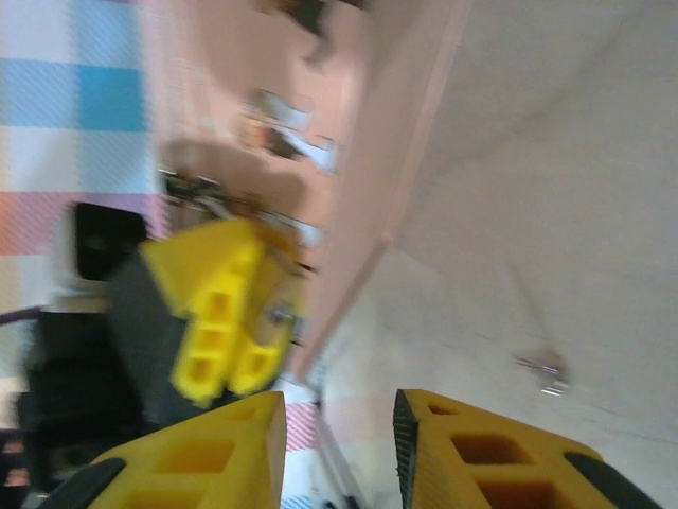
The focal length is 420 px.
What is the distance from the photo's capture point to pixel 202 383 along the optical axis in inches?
5.62

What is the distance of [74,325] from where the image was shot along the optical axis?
0.530 feet

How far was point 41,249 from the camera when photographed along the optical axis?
1.895ft

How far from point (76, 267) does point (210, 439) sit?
146 mm

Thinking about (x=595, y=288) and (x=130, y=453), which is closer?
(x=130, y=453)

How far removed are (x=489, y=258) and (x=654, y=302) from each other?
0.308ft

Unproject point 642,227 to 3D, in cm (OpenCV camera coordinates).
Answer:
(11.2, -1.0, 14.9)

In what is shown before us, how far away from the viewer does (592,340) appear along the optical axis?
171 millimetres

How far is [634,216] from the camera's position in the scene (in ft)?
0.50

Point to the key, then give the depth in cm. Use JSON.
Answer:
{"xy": [546, 371], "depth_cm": 19.6}

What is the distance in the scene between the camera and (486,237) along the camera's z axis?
0.24 metres

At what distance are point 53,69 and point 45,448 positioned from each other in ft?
1.98

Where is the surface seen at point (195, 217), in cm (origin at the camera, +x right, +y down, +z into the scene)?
(-5.8, -1.6, 17.5)

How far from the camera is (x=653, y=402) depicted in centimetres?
14.7

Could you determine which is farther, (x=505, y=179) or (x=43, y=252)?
(x=43, y=252)

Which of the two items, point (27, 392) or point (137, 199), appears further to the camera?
point (137, 199)

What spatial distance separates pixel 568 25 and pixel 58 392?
0.25 metres

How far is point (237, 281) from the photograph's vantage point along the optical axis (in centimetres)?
14.0
